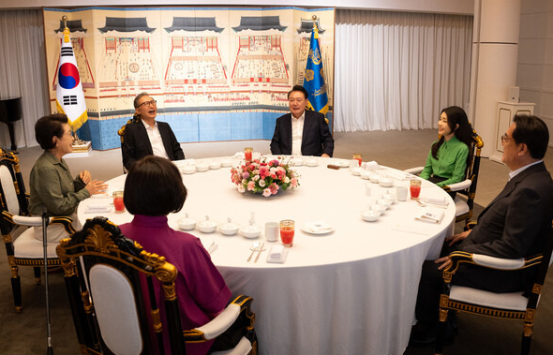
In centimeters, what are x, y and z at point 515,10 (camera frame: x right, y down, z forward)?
(350, -244, 759)

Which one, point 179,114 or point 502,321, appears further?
point 179,114

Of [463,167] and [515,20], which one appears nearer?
[463,167]

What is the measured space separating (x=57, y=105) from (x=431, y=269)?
7.14 m

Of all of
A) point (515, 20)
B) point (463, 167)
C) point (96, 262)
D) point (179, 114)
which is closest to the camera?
point (96, 262)

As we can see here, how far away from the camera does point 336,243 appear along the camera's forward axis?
2609mm

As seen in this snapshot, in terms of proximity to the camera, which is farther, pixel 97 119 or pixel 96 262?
pixel 97 119

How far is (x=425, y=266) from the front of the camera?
287 cm

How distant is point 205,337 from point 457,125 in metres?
2.93

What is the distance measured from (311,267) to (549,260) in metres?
1.21

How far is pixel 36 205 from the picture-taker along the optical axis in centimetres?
342

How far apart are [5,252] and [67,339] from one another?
1.79m

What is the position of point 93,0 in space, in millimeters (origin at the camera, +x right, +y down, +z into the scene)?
(-2929, -2832, 8334)

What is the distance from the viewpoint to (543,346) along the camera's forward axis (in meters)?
3.01

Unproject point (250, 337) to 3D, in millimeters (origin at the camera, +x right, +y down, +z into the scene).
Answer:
(-111, 693, 2257)

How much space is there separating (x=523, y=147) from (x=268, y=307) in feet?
5.07

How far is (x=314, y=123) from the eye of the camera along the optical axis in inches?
207

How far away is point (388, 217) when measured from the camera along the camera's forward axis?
300 cm

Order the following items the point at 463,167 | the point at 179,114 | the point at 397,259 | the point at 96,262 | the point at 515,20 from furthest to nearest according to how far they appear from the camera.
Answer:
the point at 179,114
the point at 515,20
the point at 463,167
the point at 397,259
the point at 96,262

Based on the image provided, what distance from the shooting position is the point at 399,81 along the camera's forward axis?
437 inches

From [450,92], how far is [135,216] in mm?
10646

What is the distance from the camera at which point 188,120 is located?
910 cm

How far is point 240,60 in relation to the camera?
9.00 m
